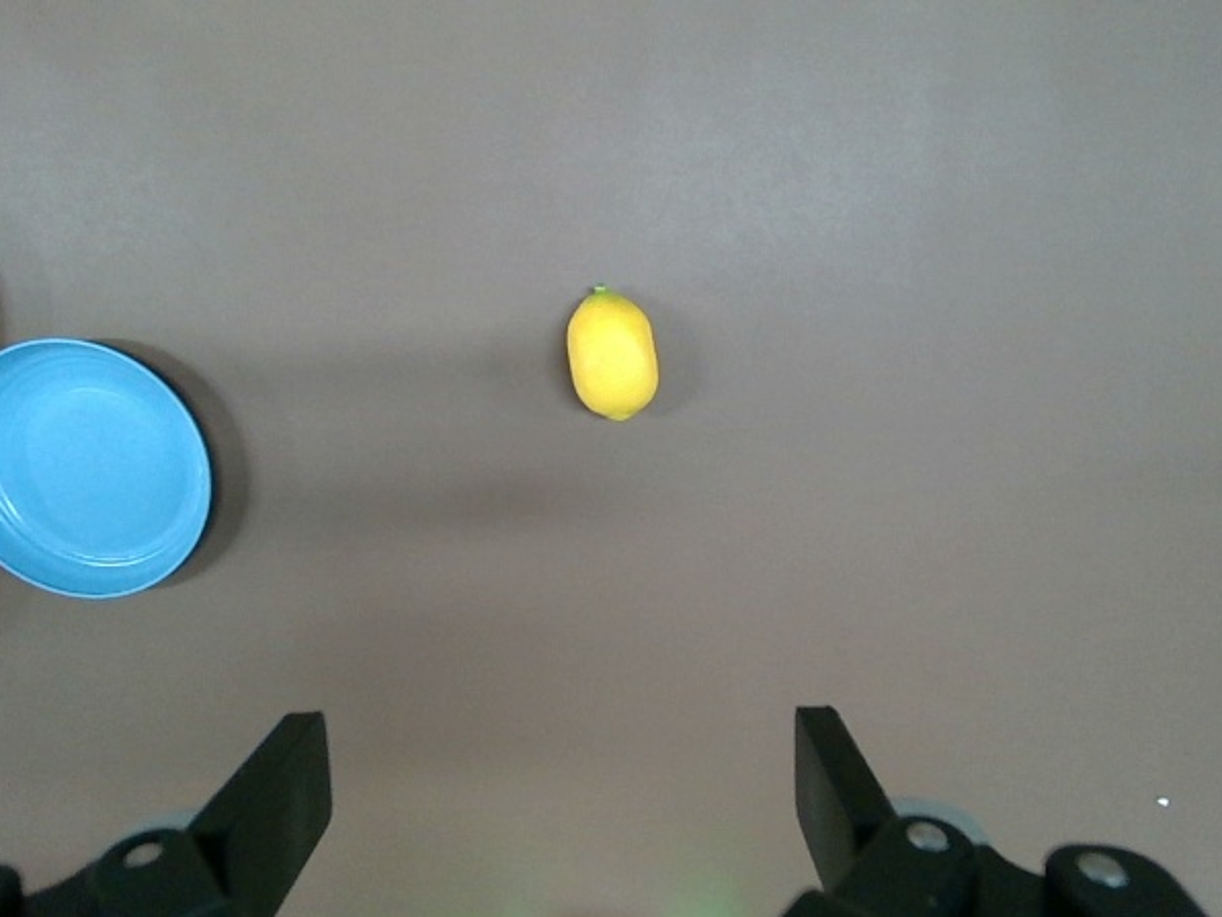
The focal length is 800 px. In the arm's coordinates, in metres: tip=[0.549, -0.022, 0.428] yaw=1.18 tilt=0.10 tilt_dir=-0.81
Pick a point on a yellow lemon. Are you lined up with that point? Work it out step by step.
Yellow lemon: at (607, 335)
Spot straight below the gripper: (615, 405)
Offset right in the picture ≈ -0.004 m
Offset up in the picture ≈ 0.047 m
Picture right, in the arm's axes = (cos(yaw), sin(yaw)) = (cos(1.18), sin(1.18)) = (0.381, 0.925)
Picture up, in the arm's axes = (-sin(yaw), cos(yaw)) = (-0.925, 0.381)
Move = offset right × picture right + offset up × picture up = -0.004 × (0.381, 0.925) + 0.047 × (-0.925, 0.381) = (-0.045, 0.014) m
Target = tip + move = (0.549, -0.022) + (-0.045, 0.014) = (0.504, -0.008) m
Distance to move = √((-0.045)² + 0.014²) = 0.047 m
Lined up (within 0.02 m)? 0.047 ≥ 0.02, so no
